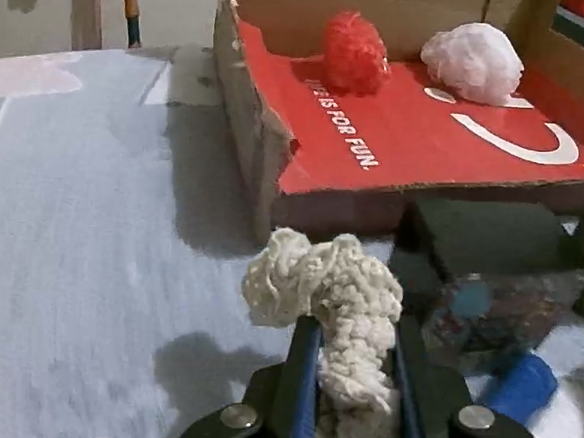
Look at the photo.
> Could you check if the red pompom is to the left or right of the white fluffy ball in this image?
left
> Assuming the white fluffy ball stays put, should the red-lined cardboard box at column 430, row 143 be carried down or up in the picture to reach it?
up
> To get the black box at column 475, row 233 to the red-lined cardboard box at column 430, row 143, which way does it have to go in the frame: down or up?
up
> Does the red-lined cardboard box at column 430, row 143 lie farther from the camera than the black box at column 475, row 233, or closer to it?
farther
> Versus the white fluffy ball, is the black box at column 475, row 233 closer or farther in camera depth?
closer
